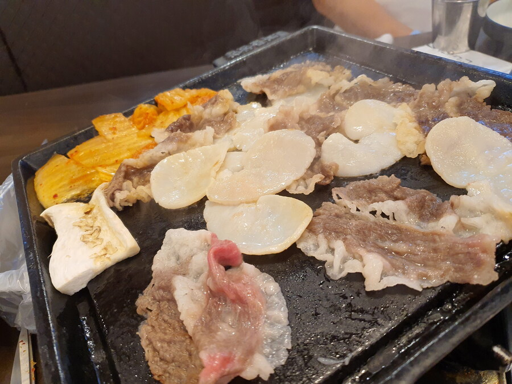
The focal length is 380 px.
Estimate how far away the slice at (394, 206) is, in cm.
24.9
